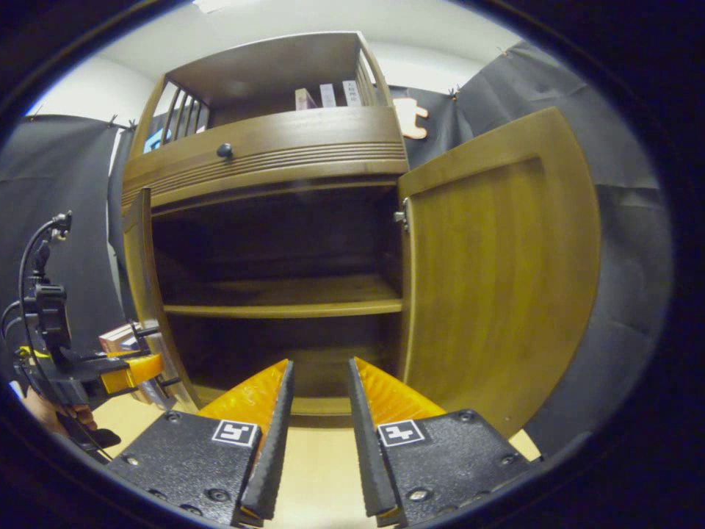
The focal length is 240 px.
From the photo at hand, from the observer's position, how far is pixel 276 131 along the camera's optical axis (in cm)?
30.6

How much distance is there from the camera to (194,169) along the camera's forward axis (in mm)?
303

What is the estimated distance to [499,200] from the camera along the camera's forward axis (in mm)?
153

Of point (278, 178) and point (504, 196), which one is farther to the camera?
point (278, 178)

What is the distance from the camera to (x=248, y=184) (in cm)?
31.0

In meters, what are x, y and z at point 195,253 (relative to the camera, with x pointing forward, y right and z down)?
(0.595, -0.469, -0.040)

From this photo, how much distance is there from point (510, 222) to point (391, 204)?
282 millimetres

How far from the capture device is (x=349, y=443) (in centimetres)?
39.3

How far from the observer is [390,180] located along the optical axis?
0.335m

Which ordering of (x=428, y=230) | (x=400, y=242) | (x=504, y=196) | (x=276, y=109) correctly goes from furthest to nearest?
(x=276, y=109) → (x=400, y=242) → (x=428, y=230) → (x=504, y=196)

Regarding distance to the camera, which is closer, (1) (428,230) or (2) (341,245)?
(1) (428,230)

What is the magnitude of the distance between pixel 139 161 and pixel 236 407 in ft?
1.746

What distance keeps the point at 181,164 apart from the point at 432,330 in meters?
0.502

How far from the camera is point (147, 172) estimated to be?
290mm

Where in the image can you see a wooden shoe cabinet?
(266,148)

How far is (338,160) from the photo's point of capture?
0.317 metres

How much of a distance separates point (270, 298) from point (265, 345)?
0.394 metres

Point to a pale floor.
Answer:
(319, 469)

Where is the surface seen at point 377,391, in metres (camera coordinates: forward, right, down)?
(0.104, 0.015, 0.073)
